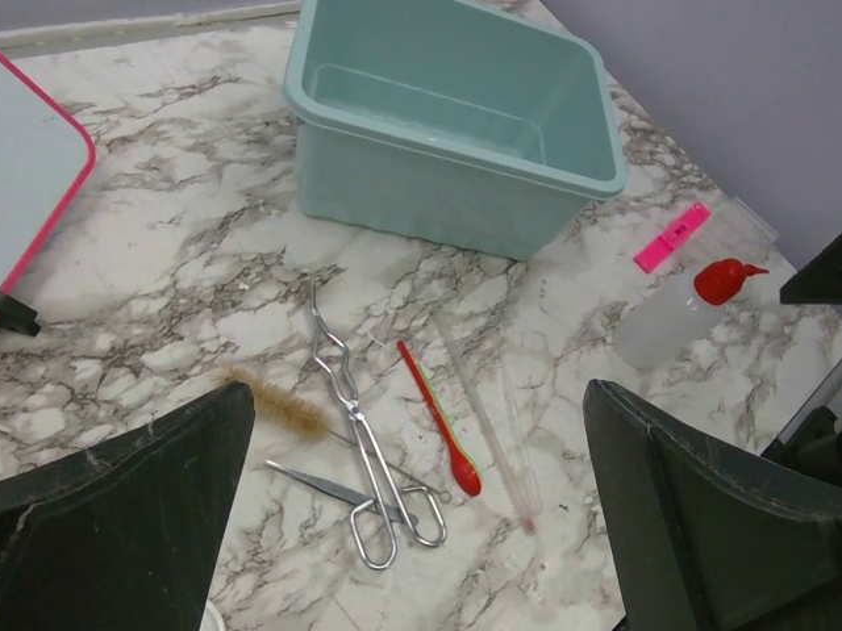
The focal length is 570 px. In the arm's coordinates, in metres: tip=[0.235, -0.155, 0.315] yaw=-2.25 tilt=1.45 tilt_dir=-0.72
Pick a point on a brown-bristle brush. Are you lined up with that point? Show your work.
Brown-bristle brush: pixel (282, 405)
Going straight down, the gripper lands at: (296, 577)
Offset right in the image ≈ -0.028 m
Offset up in the image ≈ 0.115 m
Image right, in the arm's axes = (cos(yaw), sin(yaw)) = (cos(-2.25), sin(-2.25)) = (-0.628, -0.778)
Image up, in the arm's axes = (-sin(yaw), cos(yaw)) = (0.778, -0.628)
Move = offset right · image right + offset up · image up = -0.028 · (-0.628, -0.778) + 0.115 · (0.778, -0.628) = (0.107, -0.050) m
New position = tip + move = (0.235, -0.155) + (0.107, -0.050) = (0.342, -0.205) m
Distance to move = √(0.107² + (-0.050)²) = 0.118 m
Lined up (within 0.02 m)? 0.118 ≥ 0.02, so no
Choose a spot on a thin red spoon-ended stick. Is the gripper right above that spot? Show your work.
Thin red spoon-ended stick: pixel (441, 423)
Going straight down, the gripper lands at: (296, 577)
Offset right in the image ≈ 0.102 m
Offset up in the image ≈ 0.124 m
Image right, in the arm's axes = (cos(yaw), sin(yaw)) = (cos(-2.25), sin(-2.25)) = (-0.628, -0.778)
Image up, in the arm's axes = (-sin(yaw), cos(yaw)) = (0.778, -0.628)
Move = offset right · image right + offset up · image up = 0.102 · (-0.628, -0.778) + 0.124 · (0.778, -0.628) = (0.032, -0.157) m
New position = tip + move = (0.235, -0.155) + (0.032, -0.157) = (0.267, -0.312) m
Distance to move = √(0.032² + (-0.157)²) = 0.160 m
Lined up (within 0.02 m)? 0.160 ≥ 0.02, so no
